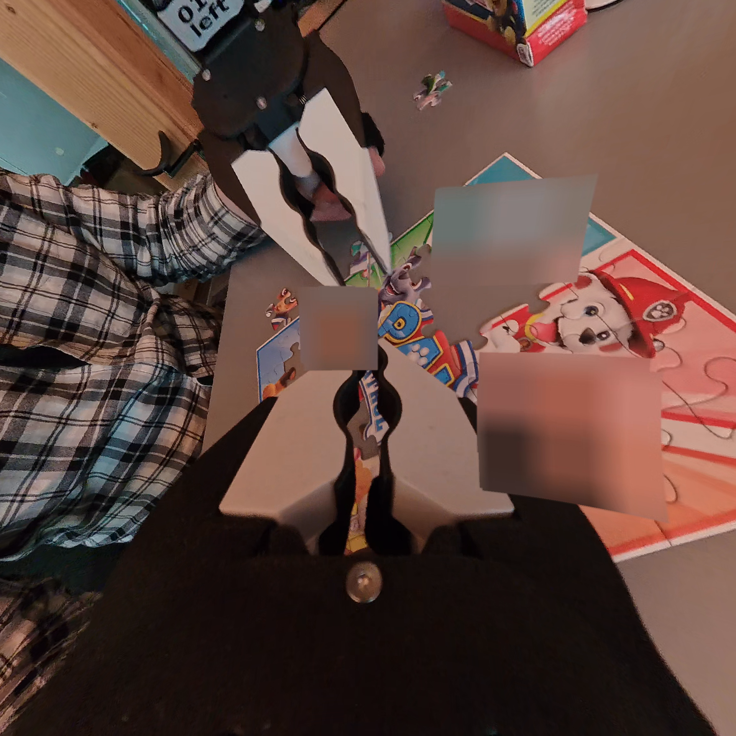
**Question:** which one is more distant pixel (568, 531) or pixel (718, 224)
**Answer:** Pixel (718, 224)

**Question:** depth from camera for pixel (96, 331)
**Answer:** 352 millimeters

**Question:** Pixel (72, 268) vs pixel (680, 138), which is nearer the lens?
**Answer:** Pixel (680, 138)

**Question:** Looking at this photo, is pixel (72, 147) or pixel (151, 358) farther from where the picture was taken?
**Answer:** Pixel (72, 147)

